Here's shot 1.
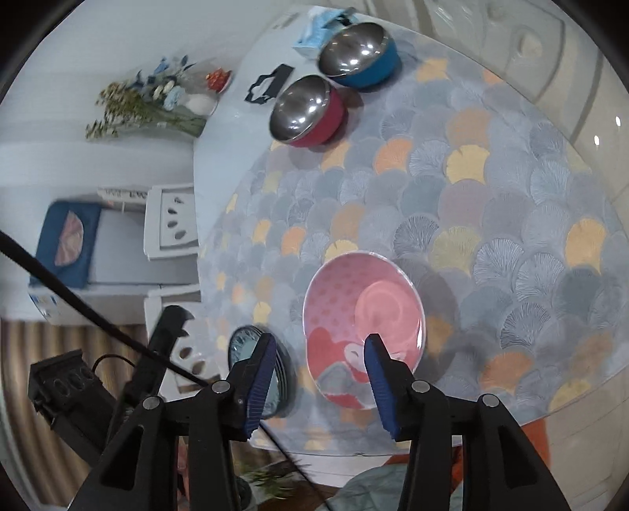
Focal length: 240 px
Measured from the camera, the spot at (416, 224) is 23.7cm away.
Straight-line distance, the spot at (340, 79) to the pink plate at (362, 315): 30.9cm.
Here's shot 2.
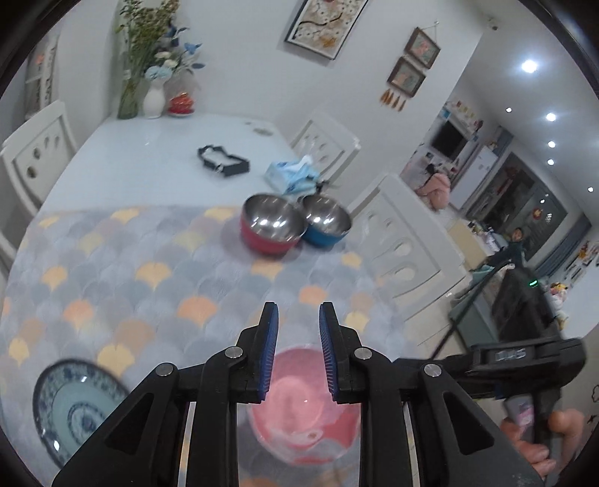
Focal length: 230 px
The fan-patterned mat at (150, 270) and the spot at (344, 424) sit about 35.2cm from each other.
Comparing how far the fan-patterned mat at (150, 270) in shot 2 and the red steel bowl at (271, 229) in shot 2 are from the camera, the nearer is the fan-patterned mat.
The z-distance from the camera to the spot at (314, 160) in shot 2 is 85.4cm.
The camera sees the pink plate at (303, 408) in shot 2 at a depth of 25.4cm.
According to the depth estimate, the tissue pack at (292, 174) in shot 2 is 58.3cm from the camera.
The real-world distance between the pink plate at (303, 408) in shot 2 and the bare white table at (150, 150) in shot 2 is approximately 72.0cm.
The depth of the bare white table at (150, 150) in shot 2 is 52.7cm.
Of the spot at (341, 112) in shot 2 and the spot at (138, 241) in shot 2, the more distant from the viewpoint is the spot at (341, 112) in shot 2.
